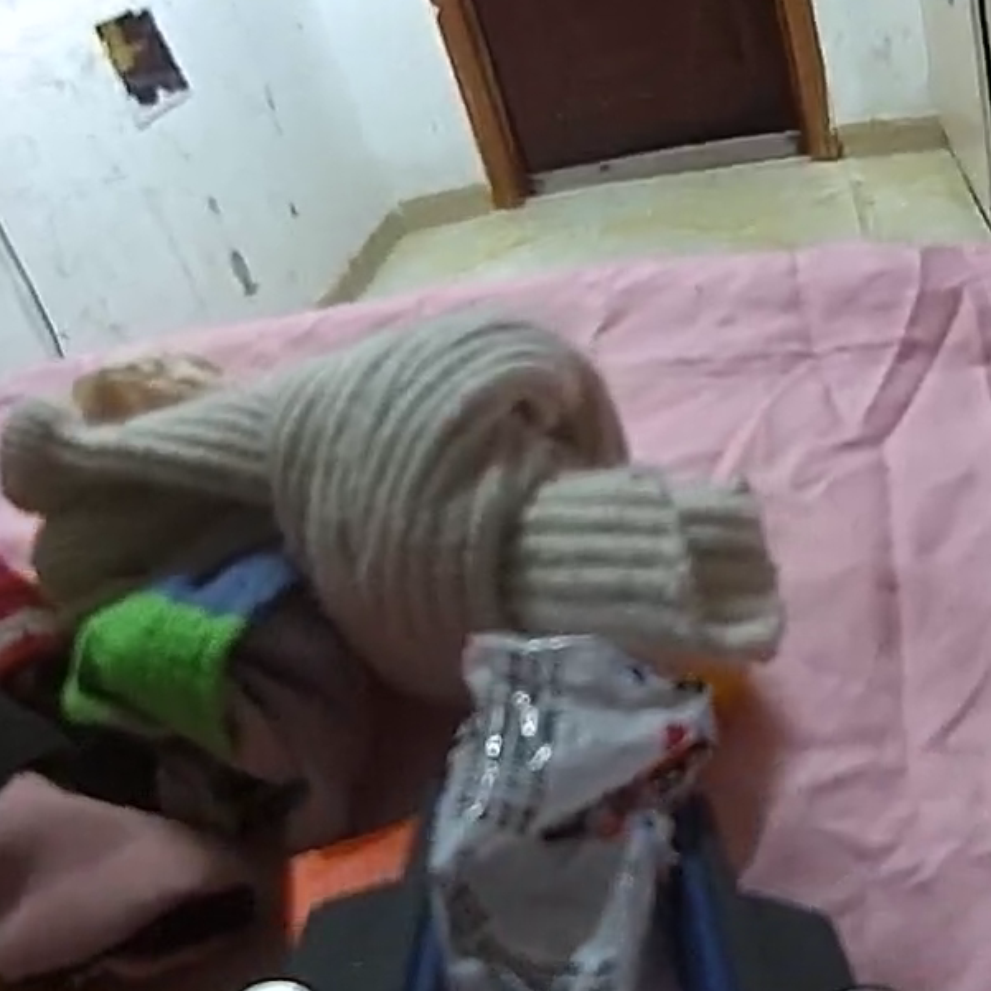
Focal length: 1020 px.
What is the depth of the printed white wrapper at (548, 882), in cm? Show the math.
True size ≈ 2.3 cm
Edge pixels: (430, 877), (659, 887)
Size in pixels = sqrt((659 - 430)^2 + (887 - 877)^2) = 229 px
Distance = focal length * true size / size in pixels = 1020 * 2.3 / 229 = 10.2 cm
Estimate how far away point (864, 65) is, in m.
2.177
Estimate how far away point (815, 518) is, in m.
0.201
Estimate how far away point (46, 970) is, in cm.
12.7
